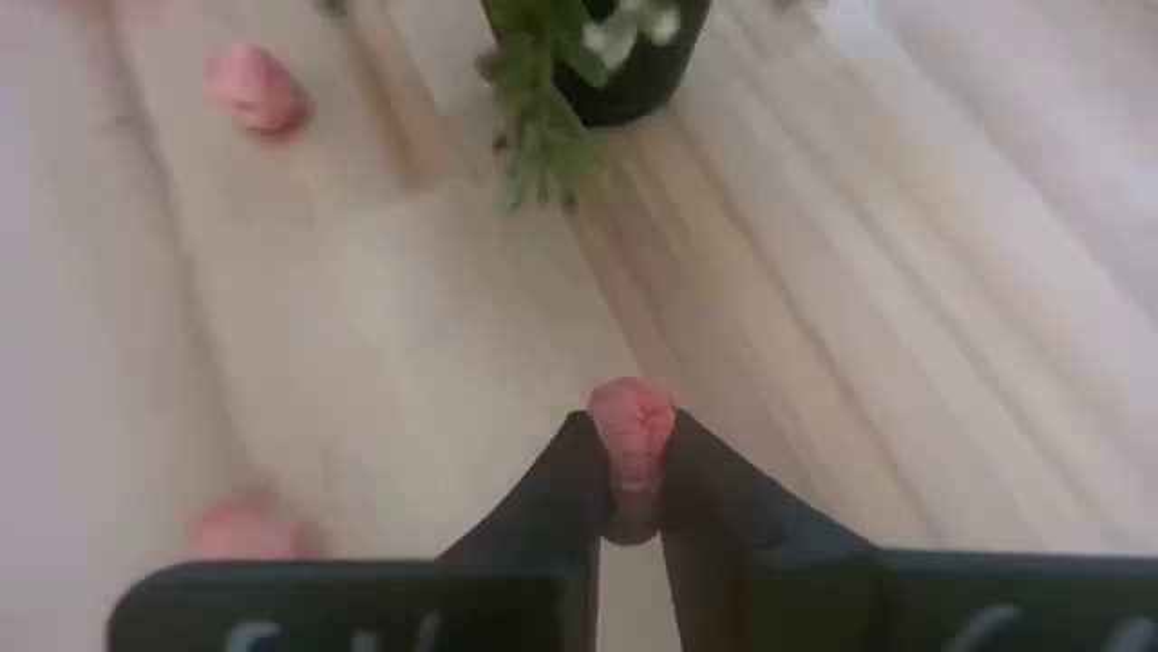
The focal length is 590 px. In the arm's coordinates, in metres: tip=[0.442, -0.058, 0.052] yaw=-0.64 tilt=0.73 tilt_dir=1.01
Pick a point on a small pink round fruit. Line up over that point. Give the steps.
Small pink round fruit: at (250, 87)
Where the gripper would land: (629, 429)
Offset right in the image ≈ -0.125 m
Offset up in the image ≈ 0.129 m
Image right, in the arm's axes = (cos(yaw), sin(yaw)) = (cos(-0.64), sin(-0.64)) = (0.802, -0.597)
Image up, in the arm's axes = (-sin(yaw), cos(yaw)) = (0.597, 0.802)
Move = offset right × image right + offset up × image up = -0.125 × (0.802, -0.597) + 0.129 × (0.597, 0.802) = (-0.023, 0.178) m
Goal = tip + move = (0.442, -0.058) + (-0.023, 0.178) = (0.419, 0.120) m
Length of the move = √((-0.023)² + 0.178²) = 0.179 m
Lined up before the move (within 0.02 m)? 0.179 ≥ 0.02, so no
